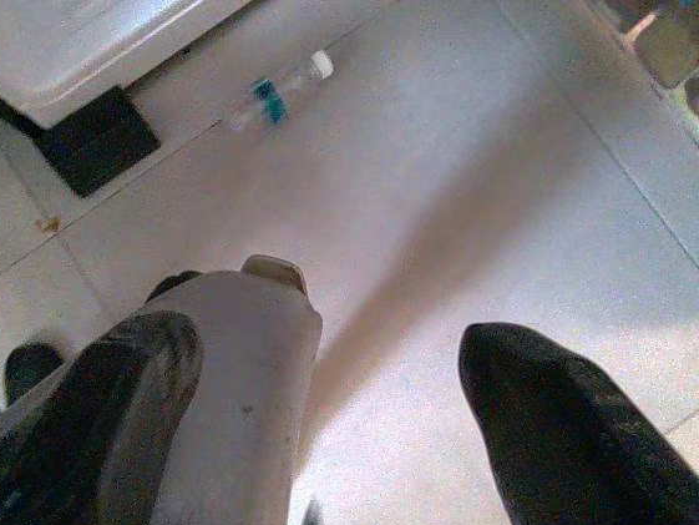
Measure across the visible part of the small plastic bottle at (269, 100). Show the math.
Actual size ≈ 13.4 cm
Opposite edges: (238, 131), (321, 50)
Apparent size = √((321 - 238)² + (131 - 50)²) = 116 px
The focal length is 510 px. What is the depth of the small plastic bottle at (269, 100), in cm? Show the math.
Distance from the camera = focal length · actual size / apparent size = 510 · 13.4 / 116 = 58.9 cm
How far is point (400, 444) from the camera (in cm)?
59.6
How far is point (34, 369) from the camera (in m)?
0.566
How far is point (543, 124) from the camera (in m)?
0.594
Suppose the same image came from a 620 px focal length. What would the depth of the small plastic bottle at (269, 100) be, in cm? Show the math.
Distance from the camera = focal length · actual size / apparent size = 620 · 13.4 / 116 = 71.6 cm
